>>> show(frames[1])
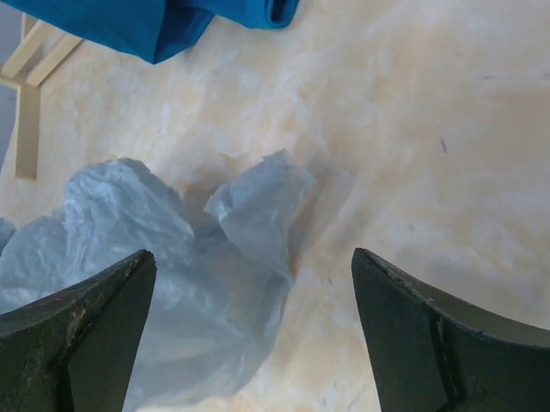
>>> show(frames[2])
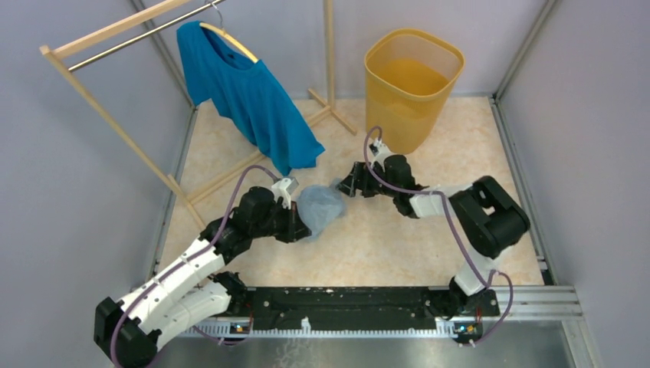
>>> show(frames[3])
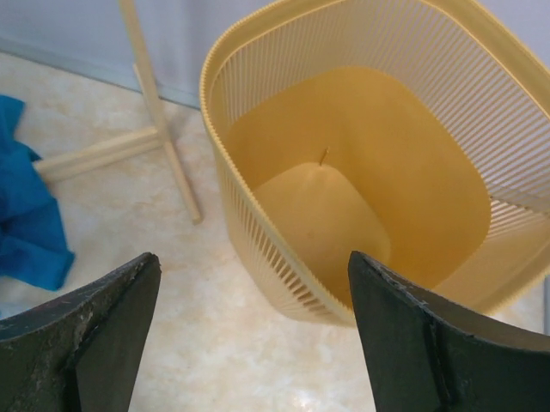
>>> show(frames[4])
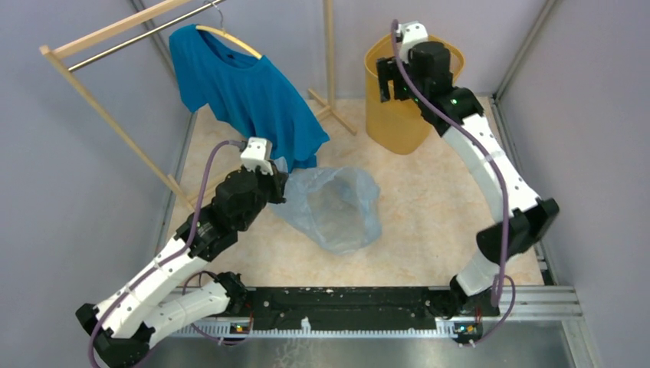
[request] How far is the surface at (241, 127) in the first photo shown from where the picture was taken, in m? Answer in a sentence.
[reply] The surface at (241, 127) in the first photo shown appears at a camera distance of 0.246 meters.
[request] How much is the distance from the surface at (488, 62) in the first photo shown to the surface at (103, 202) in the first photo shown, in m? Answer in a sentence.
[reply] The estimated distance from the surface at (103, 202) in the first photo shown to the surface at (488, 62) in the first photo shown is 0.195 meters.
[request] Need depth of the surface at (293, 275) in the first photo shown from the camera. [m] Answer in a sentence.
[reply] Along the camera's viewing axis, the surface at (293, 275) in the first photo shown is 0.207 meters out.
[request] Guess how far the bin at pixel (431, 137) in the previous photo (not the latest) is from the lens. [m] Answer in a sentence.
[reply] In camera coordinates, the bin at pixel (431, 137) in the previous photo (not the latest) has a depth of 0.388 meters.
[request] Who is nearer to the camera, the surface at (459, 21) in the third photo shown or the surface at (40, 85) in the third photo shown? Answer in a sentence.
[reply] Out of the surface at (459, 21) in the third photo shown and the surface at (40, 85) in the third photo shown, closest to the camera is the surface at (459, 21) in the third photo shown.
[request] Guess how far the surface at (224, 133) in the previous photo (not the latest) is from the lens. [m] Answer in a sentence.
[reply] The camera sees the surface at (224, 133) in the previous photo (not the latest) at a depth of 0.312 meters.
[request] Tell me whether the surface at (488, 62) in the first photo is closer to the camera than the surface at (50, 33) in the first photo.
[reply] Yes.
